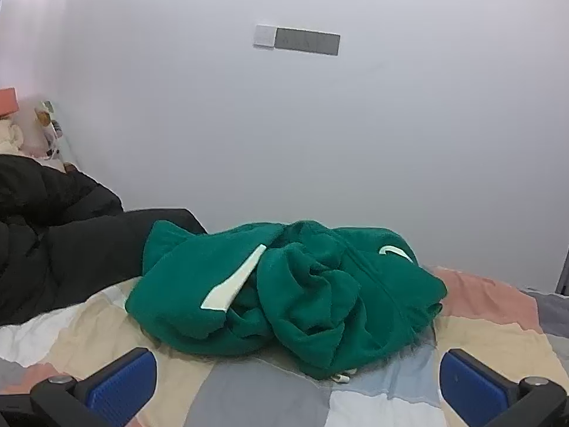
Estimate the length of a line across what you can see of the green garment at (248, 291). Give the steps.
Real size ≈ 43.6 cm
Edges: (139, 280), (437, 312)
Size in the image = √((437 - 139)² + (312 - 280)²) = 300 px
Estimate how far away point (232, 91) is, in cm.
165.7
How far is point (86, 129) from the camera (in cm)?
170.7
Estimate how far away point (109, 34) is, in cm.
156.2
